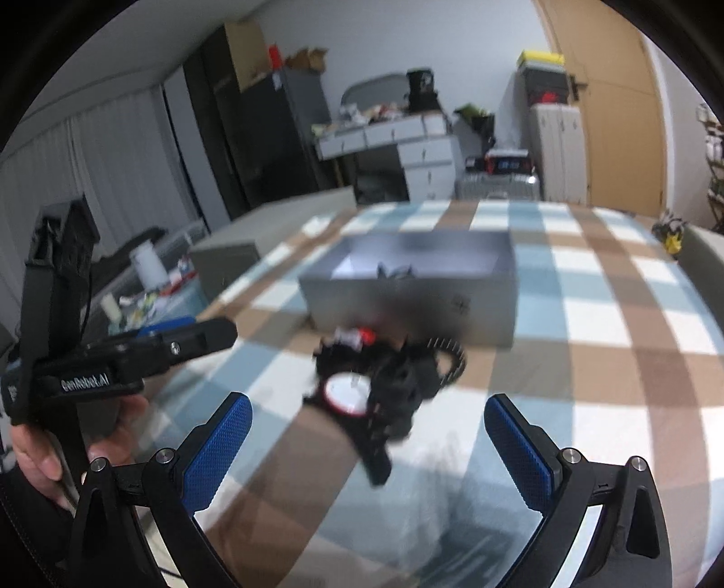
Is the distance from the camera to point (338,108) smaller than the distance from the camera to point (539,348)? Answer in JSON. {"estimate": false}
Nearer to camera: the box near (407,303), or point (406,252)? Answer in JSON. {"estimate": "box near (407,303)"}
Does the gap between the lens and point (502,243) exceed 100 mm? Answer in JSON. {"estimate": true}
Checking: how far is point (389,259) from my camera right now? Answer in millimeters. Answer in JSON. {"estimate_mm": 304}
